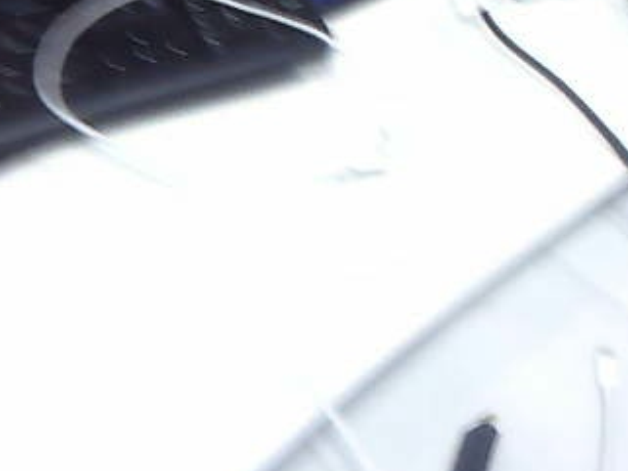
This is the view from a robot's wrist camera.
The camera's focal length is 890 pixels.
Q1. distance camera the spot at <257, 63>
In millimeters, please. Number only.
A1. 551

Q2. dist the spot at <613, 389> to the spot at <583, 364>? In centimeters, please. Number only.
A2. 1.8

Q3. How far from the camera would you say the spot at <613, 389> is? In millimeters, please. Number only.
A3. 434

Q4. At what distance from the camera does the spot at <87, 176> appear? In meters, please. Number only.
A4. 0.524

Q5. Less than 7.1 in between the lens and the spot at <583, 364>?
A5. No.

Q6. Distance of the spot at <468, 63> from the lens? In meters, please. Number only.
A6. 0.599

